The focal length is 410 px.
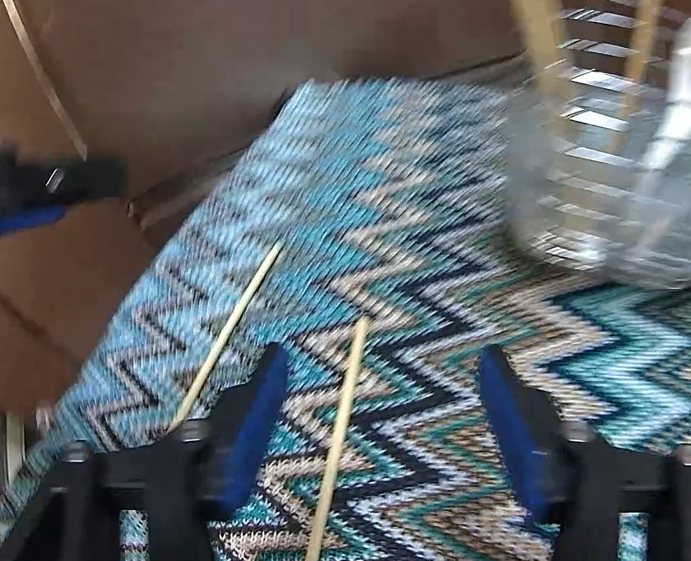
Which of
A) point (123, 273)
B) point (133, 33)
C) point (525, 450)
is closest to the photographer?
point (525, 450)

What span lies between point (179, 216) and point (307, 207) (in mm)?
246

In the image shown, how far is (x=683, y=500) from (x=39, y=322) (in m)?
0.692

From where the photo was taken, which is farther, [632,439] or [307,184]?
[307,184]

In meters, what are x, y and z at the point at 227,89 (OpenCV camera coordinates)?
(-0.131, -0.200, 0.393)

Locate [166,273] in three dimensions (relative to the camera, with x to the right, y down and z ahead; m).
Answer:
(-0.137, -0.003, 0.292)

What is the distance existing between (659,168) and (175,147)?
44.6 centimetres

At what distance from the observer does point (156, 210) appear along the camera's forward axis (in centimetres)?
45.6

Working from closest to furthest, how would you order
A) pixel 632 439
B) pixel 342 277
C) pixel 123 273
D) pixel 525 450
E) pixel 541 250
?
pixel 525 450 < pixel 632 439 < pixel 541 250 < pixel 342 277 < pixel 123 273

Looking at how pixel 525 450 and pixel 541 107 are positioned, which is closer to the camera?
pixel 525 450

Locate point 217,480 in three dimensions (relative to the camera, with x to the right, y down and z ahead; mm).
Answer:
(-26, 39, 71)

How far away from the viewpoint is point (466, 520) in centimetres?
15.9

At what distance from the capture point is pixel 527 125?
18.2cm

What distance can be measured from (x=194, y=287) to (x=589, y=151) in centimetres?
25.7

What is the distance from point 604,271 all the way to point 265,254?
22.3cm

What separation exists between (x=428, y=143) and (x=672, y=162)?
0.668 feet

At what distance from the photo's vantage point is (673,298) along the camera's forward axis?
0.191m

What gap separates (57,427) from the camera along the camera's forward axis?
22.6cm

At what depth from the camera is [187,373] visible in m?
0.237

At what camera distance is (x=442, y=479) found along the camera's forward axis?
173 mm

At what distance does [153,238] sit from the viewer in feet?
1.578

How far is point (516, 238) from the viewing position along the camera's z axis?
23.9cm

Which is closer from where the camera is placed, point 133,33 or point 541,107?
point 541,107
